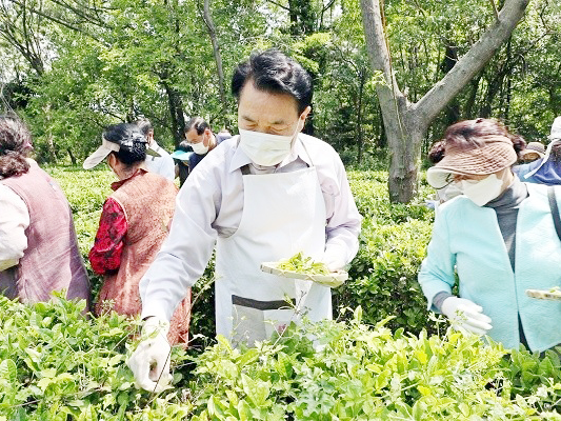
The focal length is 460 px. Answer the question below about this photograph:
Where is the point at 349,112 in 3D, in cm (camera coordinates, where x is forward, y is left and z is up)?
(2126, -318, 451)

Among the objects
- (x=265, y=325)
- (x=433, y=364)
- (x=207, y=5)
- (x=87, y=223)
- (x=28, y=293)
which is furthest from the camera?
(x=207, y=5)

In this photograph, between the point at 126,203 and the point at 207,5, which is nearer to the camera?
the point at 126,203

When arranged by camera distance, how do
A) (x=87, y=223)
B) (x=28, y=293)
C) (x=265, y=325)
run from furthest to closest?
(x=87, y=223), (x=28, y=293), (x=265, y=325)

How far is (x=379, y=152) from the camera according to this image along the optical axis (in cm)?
2111

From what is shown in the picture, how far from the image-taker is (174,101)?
18.9m

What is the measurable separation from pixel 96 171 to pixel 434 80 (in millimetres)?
13373

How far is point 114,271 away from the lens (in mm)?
2525

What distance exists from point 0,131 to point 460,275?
2494 millimetres

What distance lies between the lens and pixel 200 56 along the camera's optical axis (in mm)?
14107

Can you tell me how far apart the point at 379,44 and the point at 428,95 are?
2.56 feet

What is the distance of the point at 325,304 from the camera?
2.07 meters

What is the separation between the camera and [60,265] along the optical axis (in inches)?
99.9

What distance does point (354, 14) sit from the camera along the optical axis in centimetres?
1685

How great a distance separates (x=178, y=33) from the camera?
46.1 feet

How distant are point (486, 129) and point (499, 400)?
3.52ft

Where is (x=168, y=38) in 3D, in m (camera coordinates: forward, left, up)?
(13.61, 3.31, 5.11)

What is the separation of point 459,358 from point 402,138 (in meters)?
4.02

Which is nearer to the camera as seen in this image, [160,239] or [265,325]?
[265,325]

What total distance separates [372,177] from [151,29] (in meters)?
8.55

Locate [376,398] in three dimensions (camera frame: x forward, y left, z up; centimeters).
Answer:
(129, -27, -52)

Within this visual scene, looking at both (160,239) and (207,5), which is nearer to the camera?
(160,239)

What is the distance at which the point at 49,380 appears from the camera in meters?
1.31
